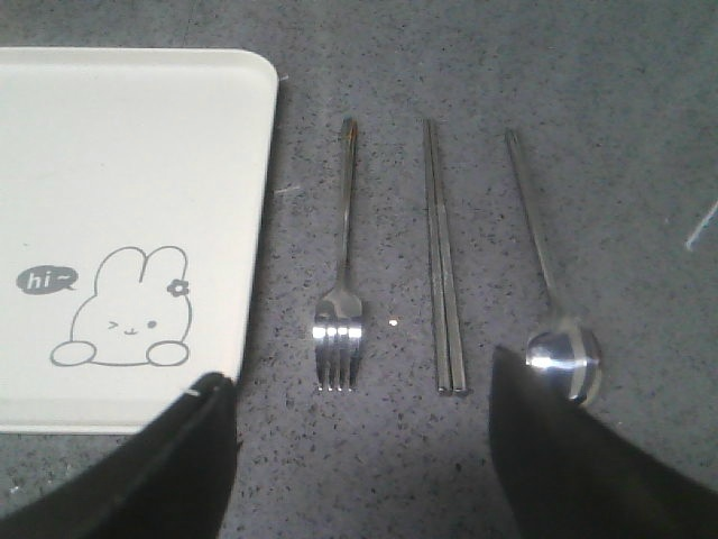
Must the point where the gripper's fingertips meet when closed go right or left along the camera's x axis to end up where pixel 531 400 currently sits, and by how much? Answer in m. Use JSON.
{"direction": "right", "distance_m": 0.027}

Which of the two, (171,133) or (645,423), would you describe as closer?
(645,423)

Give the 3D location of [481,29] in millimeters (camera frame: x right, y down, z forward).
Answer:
(95, -171, 420)

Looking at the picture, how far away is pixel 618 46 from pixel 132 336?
1.258ft

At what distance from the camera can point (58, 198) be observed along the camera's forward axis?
0.330m

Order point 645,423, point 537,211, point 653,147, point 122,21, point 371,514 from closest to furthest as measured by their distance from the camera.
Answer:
1. point 371,514
2. point 645,423
3. point 537,211
4. point 653,147
5. point 122,21

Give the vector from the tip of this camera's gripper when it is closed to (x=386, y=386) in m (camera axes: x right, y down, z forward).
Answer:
(0.012, 0.031, 0.150)

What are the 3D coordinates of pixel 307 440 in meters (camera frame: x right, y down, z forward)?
(-0.022, 0.084, 0.253)

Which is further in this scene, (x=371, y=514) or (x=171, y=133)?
(x=171, y=133)

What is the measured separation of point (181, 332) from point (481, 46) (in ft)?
0.965

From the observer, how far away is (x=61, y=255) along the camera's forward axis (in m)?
0.307

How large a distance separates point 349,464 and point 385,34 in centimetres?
31.2

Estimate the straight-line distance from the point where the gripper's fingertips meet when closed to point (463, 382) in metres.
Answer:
0.158

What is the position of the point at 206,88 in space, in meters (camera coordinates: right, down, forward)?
(-0.102, -0.116, 0.382)

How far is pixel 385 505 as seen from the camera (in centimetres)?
23.8

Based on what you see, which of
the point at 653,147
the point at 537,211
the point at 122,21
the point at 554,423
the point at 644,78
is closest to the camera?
the point at 554,423

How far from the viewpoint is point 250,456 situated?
24.9cm

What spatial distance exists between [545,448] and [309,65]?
1.174 ft

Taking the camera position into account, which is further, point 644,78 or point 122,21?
point 122,21

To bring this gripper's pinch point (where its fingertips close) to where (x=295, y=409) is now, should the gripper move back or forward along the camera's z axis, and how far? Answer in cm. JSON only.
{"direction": "forward", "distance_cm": 14.4}

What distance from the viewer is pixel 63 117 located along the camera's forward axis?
36.7 centimetres

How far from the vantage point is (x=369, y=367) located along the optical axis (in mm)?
272

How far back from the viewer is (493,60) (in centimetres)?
40.1

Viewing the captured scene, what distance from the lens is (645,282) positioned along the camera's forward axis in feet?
0.977

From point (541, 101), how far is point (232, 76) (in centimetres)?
21.3

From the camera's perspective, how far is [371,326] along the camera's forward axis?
28.4 cm

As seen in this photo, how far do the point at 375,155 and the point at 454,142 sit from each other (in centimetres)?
5.3
